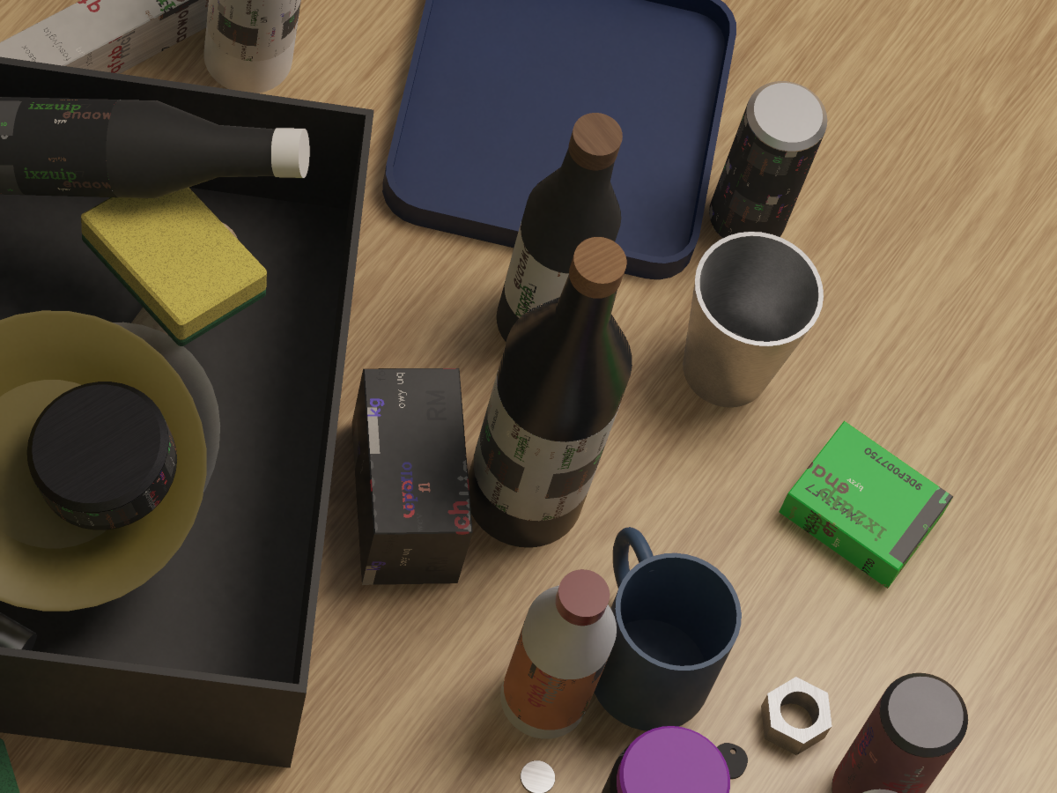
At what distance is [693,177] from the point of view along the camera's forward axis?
2.203 meters

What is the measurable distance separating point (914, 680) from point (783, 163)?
1.208ft

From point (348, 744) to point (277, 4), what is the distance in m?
0.483

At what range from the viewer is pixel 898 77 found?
7.446 ft

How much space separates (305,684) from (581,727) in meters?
0.219

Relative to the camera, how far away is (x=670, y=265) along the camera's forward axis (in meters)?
2.152

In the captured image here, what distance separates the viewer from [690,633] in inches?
80.31

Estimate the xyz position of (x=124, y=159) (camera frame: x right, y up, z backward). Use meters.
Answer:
(-0.245, 0.143, -1.969)

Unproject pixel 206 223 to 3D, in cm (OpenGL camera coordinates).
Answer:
(-19.9, 10.7, -200.7)

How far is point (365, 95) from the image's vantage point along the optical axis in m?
2.200

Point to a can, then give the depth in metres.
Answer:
[102,455], 1.913 metres

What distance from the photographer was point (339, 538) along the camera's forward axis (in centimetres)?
204.5

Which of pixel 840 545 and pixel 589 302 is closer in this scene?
pixel 589 302

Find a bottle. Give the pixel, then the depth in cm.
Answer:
(559, 656), 189.9 cm

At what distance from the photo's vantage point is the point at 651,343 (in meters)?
2.142

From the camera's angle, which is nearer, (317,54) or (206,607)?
(206,607)

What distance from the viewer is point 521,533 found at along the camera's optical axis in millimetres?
2043

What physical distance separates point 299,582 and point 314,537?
0.093 metres

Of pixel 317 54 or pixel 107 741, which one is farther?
pixel 317 54
